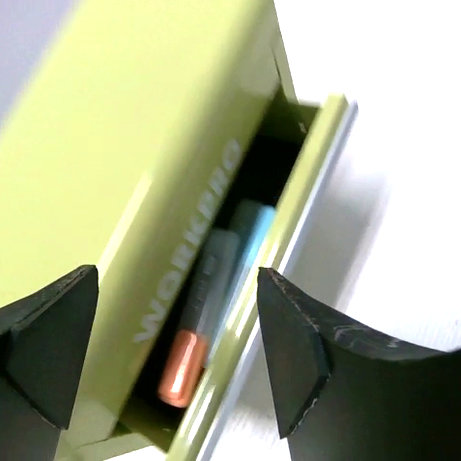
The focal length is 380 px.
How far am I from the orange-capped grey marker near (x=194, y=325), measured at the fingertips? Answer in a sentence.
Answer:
That's about 4.1 inches.
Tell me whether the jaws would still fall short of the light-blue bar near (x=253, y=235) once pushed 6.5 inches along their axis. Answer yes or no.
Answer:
No
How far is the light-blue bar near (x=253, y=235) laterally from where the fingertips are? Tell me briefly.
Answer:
2.0 inches to the right, more or less.
